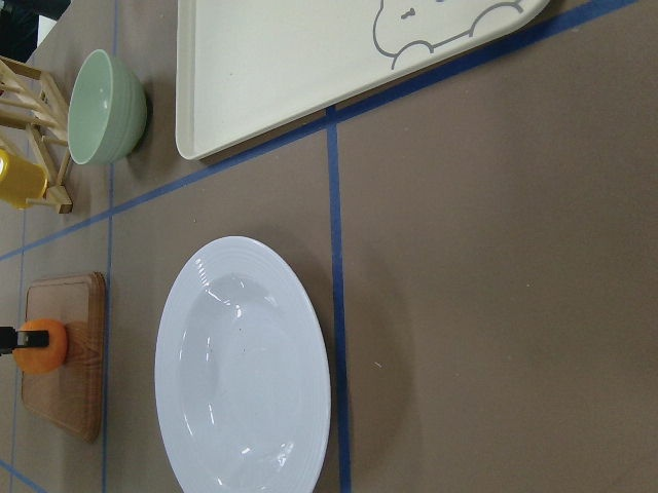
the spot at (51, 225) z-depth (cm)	79.0
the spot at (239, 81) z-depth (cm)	43.9
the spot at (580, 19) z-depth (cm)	23.9
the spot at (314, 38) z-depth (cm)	37.2
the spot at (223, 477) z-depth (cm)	37.6
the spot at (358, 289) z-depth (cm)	32.7
